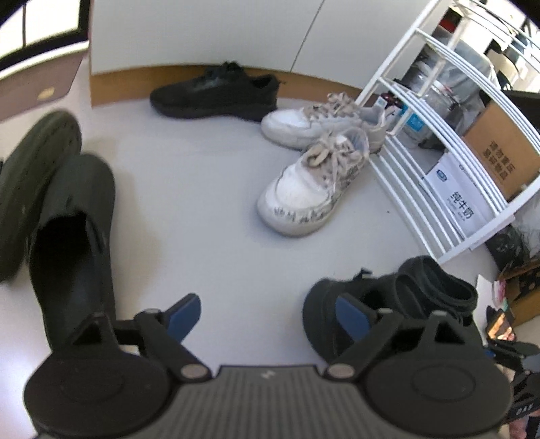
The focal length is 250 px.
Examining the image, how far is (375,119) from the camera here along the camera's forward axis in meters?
0.490

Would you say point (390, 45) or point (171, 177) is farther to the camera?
point (390, 45)

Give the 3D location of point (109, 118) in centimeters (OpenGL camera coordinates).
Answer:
(-35.2, 23.8, -39.9)

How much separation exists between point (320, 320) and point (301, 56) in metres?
0.621

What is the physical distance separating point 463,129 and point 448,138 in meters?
0.620

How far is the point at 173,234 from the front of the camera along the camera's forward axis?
1.031 ft

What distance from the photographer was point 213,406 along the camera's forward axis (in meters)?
0.043

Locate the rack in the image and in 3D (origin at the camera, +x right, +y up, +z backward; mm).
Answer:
[425, 142], at (636, 383, -891)

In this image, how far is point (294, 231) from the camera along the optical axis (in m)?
0.365

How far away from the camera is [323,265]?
0.372 m

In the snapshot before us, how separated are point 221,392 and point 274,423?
0.016 m

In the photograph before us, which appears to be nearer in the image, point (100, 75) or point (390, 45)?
point (100, 75)

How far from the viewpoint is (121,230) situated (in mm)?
288

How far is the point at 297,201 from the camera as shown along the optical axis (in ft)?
1.151

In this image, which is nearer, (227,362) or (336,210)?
(227,362)

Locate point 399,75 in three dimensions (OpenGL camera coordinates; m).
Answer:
(0.432, 0.551, -0.681)

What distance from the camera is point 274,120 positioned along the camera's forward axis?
0.490 meters

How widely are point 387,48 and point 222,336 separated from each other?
876 mm
